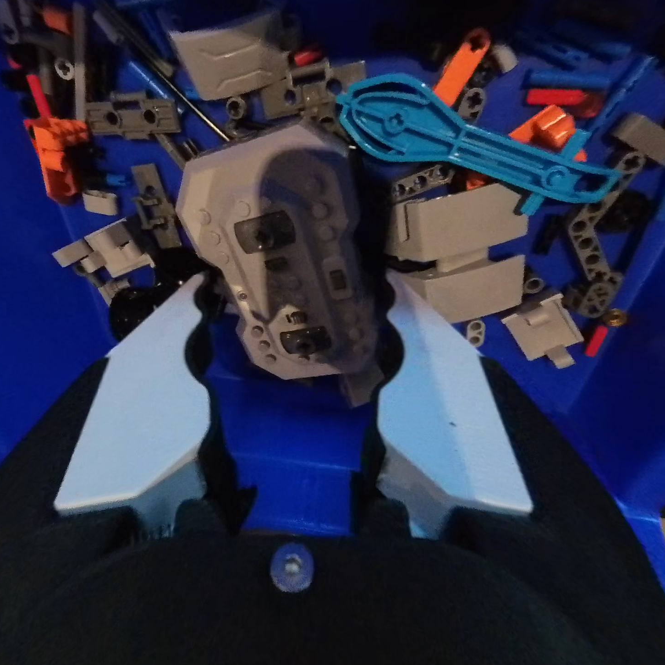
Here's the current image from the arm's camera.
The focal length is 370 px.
Looking through the camera, the surface at 35,277 is about 15.3 centimeters away.
The surface at 559,422 is at a depth of 21.2 centimeters.
The distance between the camera and the surface at 67,139 comes out to 12.8 centimeters.
Looking through the camera, the surface at 93,116 is about 13.1 centimeters away.
Along the optical axis, the surface at 129,291 is offset behind the surface at 291,174 by 5.7 centimeters.
The estimated distance from the surface at 559,422 to the surface at 129,291 is 23.0 centimeters.
Relative to the camera, the surface at 298,106 sits at a depth of 12.8 centimeters.
